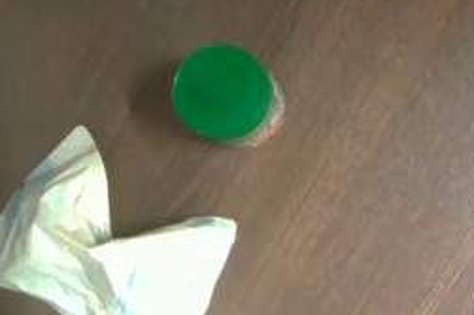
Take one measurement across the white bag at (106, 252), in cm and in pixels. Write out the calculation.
Physical span ≈ 19.1 cm
Edge pixels: (15, 194), (203, 313)
Span in pixels = √((203 - 15)² + (313 - 194)²) = 222 px
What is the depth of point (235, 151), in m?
0.498
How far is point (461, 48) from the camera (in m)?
0.451
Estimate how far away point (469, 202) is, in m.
0.430
